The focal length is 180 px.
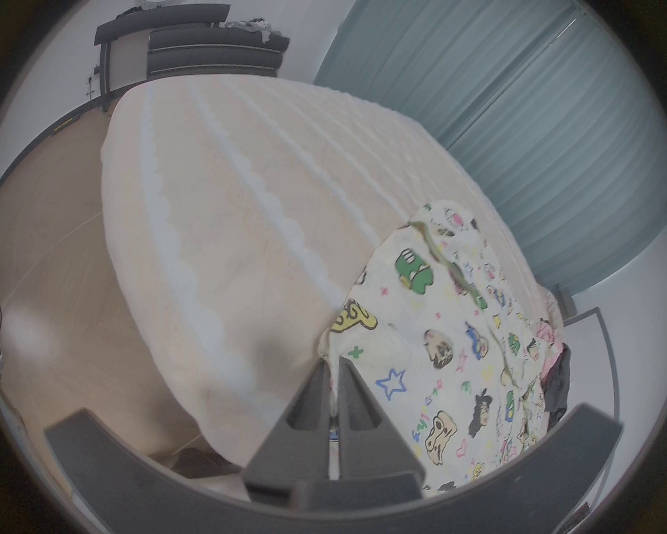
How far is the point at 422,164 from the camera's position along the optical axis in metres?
0.41

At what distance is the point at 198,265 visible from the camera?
95mm

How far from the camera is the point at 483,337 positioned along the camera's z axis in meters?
0.18

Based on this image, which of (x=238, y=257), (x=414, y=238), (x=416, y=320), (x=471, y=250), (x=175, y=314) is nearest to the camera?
(x=175, y=314)

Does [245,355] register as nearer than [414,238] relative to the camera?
Yes

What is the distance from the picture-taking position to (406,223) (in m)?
0.22

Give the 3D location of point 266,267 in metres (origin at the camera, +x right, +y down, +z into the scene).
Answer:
(-0.043, 0.001, 0.113)

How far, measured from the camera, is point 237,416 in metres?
0.07

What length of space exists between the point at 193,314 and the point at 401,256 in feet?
0.57

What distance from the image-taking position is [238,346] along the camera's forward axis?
8.8cm

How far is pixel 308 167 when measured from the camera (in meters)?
0.18

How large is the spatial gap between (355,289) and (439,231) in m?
0.18

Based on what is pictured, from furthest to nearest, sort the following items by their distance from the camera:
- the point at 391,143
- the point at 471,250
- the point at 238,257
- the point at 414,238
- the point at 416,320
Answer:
1. the point at 391,143
2. the point at 471,250
3. the point at 414,238
4. the point at 416,320
5. the point at 238,257

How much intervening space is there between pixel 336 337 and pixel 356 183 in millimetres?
180

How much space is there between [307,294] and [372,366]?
0.06 m

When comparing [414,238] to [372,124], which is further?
[372,124]

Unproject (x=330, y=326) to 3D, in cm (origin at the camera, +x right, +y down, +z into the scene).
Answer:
(-0.1, 3.8, 11.4)

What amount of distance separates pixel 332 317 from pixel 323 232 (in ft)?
0.23

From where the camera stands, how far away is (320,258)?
135mm

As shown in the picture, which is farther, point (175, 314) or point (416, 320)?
point (416, 320)

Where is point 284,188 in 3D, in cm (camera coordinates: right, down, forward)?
(-4.3, -7.0, 15.1)

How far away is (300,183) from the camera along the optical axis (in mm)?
163

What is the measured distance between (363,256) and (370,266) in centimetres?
1.0
